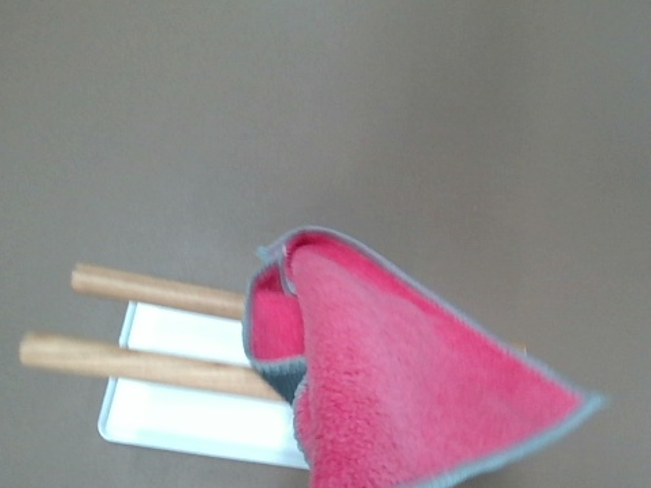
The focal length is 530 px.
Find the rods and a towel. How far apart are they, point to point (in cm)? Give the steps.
Rods: at (128, 359), depth ≈ 22.6 cm
Towel: at (384, 396), depth ≈ 15.6 cm
Difference in the image plane ≈ 10.8 cm
Depth difference = 22.6 − 15.6 = 7.0 cm
Straight-line distance = √(difference in the image plane² + depth difference²) = √(10.8² + 7.0²) = 12.9 cm
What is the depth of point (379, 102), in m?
0.428
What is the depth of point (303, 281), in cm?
21.4
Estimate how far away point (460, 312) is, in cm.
39.4
